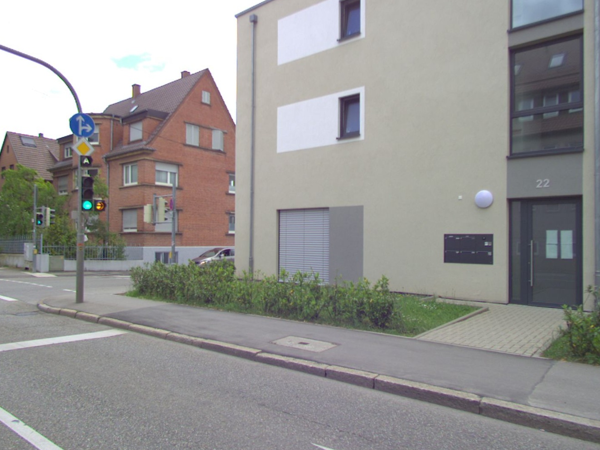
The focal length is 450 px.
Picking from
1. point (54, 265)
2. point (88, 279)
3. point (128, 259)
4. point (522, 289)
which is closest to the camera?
point (522, 289)

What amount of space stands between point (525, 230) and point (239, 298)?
6.74 m

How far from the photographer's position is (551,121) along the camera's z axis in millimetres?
14941

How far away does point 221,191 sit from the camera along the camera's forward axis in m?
31.8

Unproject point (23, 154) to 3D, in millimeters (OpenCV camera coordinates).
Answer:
(-30340, -7546, 47727)

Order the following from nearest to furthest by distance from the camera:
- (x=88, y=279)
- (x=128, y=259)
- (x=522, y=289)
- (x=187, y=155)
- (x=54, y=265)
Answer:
(x=522, y=289)
(x=88, y=279)
(x=54, y=265)
(x=128, y=259)
(x=187, y=155)

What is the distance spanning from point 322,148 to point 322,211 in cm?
187

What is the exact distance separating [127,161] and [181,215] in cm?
475

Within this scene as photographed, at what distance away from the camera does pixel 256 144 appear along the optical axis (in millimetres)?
15553

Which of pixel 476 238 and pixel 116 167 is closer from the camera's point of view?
pixel 476 238

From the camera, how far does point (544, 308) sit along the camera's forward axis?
31.9 ft

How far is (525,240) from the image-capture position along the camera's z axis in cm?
1060

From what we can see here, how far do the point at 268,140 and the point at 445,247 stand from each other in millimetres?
6802

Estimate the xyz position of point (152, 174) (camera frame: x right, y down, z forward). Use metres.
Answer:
(-9.07, -3.02, 27.29)

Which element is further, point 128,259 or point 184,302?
point 128,259

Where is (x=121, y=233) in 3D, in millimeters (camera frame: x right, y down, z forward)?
(-11413, 487, 28113)

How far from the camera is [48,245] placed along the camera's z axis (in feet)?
73.3

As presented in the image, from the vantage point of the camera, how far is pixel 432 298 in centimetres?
1025

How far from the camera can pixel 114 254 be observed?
25567 millimetres

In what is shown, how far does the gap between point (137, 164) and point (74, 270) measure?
295 inches

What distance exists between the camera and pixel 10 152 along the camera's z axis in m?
48.1

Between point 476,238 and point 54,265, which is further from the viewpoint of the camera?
point 54,265

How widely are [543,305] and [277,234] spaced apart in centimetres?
782
